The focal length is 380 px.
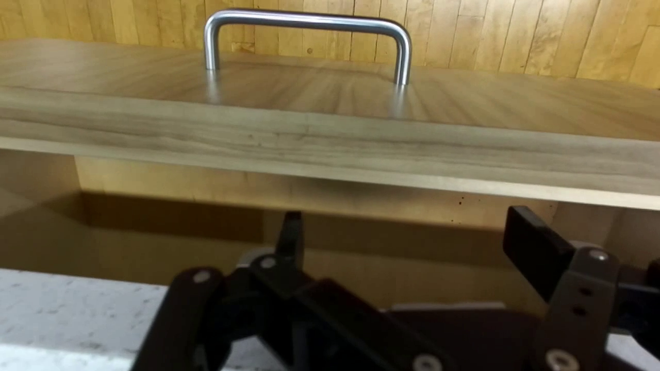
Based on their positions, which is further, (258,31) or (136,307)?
(258,31)

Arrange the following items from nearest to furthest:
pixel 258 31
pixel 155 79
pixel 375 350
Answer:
pixel 375 350 → pixel 155 79 → pixel 258 31

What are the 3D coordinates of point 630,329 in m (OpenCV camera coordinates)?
(0.088, 0.044, 0.111)

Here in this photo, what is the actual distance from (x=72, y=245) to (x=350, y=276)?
0.207 meters

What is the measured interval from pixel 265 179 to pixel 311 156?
127 millimetres

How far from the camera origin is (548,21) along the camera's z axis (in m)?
0.832

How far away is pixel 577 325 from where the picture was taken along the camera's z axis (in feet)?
0.256

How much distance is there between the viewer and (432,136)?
13.6cm

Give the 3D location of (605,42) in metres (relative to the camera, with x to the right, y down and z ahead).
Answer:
(0.606, -0.309, 0.839)

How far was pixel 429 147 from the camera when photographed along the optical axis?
137 millimetres

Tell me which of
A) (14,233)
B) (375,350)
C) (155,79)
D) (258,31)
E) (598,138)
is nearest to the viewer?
(375,350)

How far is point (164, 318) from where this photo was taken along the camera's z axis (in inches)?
3.50

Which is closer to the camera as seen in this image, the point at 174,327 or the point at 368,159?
the point at 174,327

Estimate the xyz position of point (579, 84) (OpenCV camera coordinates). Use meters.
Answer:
(0.152, -0.060, 0.232)

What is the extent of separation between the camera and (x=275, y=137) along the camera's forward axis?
14.1 centimetres

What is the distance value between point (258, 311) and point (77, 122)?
0.343 ft

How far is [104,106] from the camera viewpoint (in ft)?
0.466

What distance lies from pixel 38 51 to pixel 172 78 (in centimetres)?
10.9

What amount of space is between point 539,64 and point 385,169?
89.6 centimetres

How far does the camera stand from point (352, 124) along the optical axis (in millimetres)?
137

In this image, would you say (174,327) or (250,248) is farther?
(250,248)

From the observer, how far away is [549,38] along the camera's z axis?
2.774 feet

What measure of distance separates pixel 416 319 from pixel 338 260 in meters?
0.197
